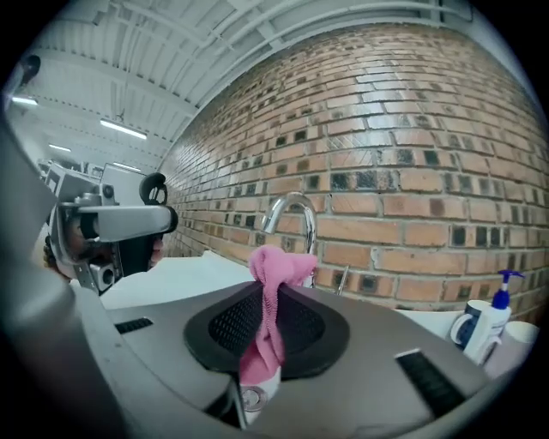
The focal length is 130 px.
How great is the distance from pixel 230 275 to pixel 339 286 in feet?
1.20

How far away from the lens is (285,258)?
0.11m

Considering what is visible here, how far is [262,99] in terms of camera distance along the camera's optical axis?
0.56 meters

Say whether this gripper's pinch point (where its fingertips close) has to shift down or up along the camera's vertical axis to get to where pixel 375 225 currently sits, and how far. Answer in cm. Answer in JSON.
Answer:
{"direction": "up", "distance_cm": 3.5}

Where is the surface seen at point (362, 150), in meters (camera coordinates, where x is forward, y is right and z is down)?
(0.281, 0.244, -0.181)

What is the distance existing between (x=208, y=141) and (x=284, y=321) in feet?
3.77

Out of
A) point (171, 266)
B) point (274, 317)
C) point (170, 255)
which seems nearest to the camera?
point (274, 317)

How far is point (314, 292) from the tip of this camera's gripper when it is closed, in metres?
0.04

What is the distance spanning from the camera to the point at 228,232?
534 mm

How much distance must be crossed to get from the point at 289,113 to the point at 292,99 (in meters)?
0.09

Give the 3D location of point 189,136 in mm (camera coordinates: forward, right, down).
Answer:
(1315, -1033, -1028)

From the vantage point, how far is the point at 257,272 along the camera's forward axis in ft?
0.35

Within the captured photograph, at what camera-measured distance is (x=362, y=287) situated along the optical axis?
0.24 metres

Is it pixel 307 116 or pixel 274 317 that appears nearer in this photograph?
pixel 274 317

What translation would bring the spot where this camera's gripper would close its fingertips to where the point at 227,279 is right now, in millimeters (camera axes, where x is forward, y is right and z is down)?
(332, -153, 175)

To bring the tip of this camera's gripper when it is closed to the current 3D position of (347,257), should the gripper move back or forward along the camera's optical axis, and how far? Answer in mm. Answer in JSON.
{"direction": "forward", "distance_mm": 170}

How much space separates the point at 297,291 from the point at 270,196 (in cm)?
37.0

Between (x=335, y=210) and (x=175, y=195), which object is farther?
(x=175, y=195)

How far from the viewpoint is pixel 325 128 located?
34.8 cm

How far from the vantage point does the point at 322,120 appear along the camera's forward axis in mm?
355

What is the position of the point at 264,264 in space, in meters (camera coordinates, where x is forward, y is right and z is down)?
(0.105, -0.005, 0.039)

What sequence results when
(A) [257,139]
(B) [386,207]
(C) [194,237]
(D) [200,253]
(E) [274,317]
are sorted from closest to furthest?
(E) [274,317] → (B) [386,207] → (A) [257,139] → (D) [200,253] → (C) [194,237]

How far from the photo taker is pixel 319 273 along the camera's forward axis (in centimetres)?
30.8

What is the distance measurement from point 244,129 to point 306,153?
1.398ft

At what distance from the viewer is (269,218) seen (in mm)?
178

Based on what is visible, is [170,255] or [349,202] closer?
[349,202]

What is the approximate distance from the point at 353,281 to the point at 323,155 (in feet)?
1.14
